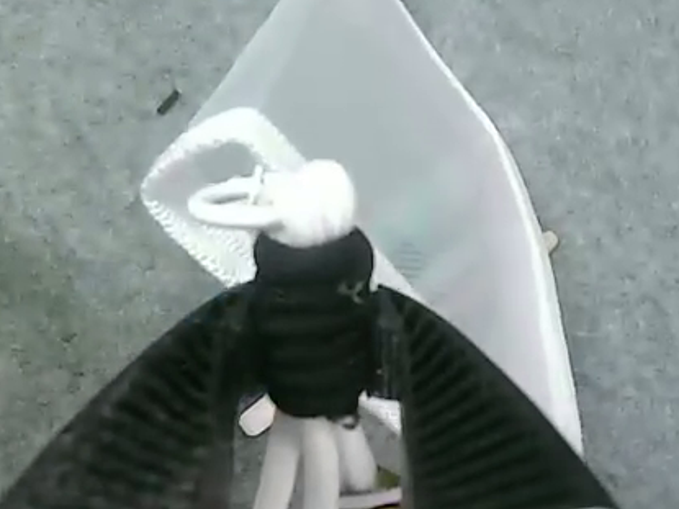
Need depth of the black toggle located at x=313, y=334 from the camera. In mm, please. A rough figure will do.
125 mm
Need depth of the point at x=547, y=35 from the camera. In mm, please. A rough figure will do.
350 mm
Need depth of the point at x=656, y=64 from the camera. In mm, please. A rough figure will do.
358 mm
